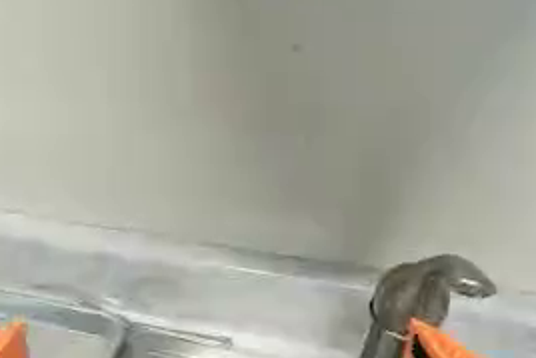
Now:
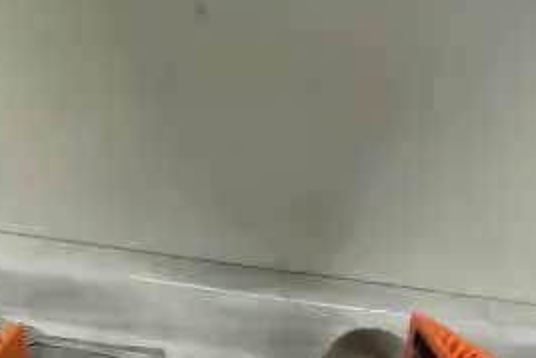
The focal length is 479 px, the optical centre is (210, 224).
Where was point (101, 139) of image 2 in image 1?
[214, 145]
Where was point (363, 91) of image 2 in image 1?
[401, 106]
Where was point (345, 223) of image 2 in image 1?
[388, 216]
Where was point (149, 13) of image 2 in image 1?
[264, 54]
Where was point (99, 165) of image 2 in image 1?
[208, 167]
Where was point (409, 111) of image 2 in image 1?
[433, 121]
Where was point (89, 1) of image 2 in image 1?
[227, 47]
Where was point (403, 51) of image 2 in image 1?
[427, 78]
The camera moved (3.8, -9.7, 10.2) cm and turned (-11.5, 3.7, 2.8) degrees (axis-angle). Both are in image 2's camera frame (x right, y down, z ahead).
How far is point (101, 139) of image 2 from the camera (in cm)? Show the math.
Match in image 1: (214, 145)
Lens distortion: small
With the camera's turn undone = (214, 145) rotated by (11.5, -3.7, -2.8) degrees = (176, 42)
Shift in y = 42 − 139 = -97 px
Pixels from centre = 42 − 224 = -182 px
Depth = (focal length × move down − pixels from centre × move ahead) ÷ shift = (479 × (-9.7) − (-182) × 10.2) ÷ (-97) = (-4646.3 − (-1856.4)) ÷ (-97) = -2789.9 ÷ (-97) = 28.8 cm
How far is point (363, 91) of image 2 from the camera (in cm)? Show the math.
Match in image 1: (401, 106)
Lens distortion: small
With the camera's turn undone = (401, 106) rotated by (11.5, -3.7, -2.8) degrees = (370, -8)
Shift in y = -8 − 91 = -99 px
Pixels from centre = -8 − 224 = -232 px
Depth = (focal length × move down − pixels from centre × move ahead) ÷ shift = (479 × (-9.7) − (-232) × 10.2) ÷ (-99) = (-4646.3 − (-2366.4)) ÷ (-99) = -2279.9 ÷ (-99) = 23.0 cm
